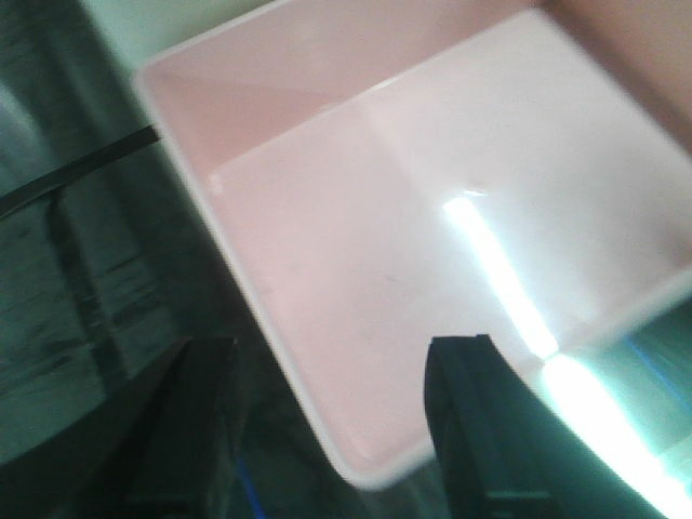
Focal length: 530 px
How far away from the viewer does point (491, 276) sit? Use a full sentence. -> Seen from the camera, point (491, 276) lies at a depth of 31.4 cm.
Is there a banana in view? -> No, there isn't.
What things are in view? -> A pale pink open bin, two dark gripper fingers, a dark surface, a thin black strip and a bright streak of light.
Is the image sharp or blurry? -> Blurry, with bright glare.
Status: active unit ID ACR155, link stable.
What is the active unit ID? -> ACR155
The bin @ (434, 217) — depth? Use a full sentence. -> The depth of the bin @ (434, 217) is 33.2 cm.
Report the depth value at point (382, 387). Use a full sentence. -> Point (382, 387) sits 29.3 cm from the camera.
